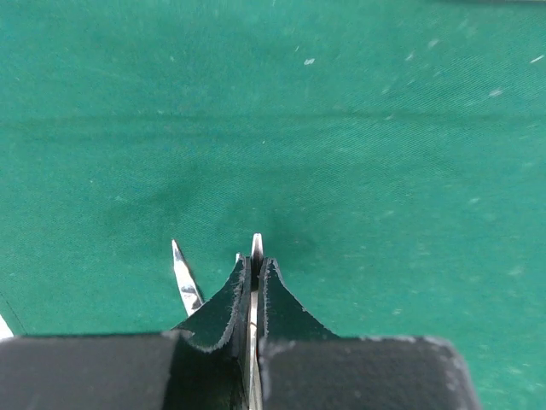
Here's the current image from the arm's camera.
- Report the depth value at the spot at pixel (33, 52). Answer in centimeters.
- It's 13.2 centimeters away.
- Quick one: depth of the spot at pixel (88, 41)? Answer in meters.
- Estimated at 0.130 meters.
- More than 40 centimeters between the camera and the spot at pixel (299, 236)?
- No.
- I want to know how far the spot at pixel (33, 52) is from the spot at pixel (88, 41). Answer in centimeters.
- It's about 2.4 centimeters.
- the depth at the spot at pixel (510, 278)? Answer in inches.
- I'd estimate 6.7 inches.
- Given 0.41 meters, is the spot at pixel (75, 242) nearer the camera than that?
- Yes.
